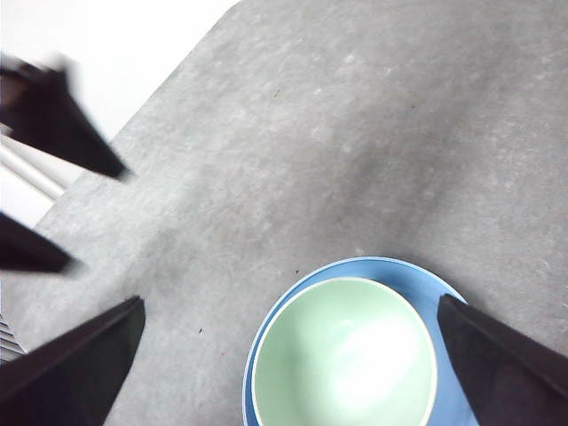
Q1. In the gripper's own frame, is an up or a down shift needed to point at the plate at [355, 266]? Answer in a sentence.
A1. To aim directly at the plate at [355, 266], the end effector must shift, in its own frame, down.

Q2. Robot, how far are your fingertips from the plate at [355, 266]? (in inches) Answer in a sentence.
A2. The gap from the gripper tips to the plate at [355, 266] is around 9.8 inches.

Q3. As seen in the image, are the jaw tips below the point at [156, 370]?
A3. No.

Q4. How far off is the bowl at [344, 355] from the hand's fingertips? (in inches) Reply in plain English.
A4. Straight-line range from the fingertips to the bowl at [344, 355]: 9.5 inches.

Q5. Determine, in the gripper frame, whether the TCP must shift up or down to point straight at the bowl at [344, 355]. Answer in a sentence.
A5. To aim directly at the bowl at [344, 355], the end effector must shift, in its own frame, down.

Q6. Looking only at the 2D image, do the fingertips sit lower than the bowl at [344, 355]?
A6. No.

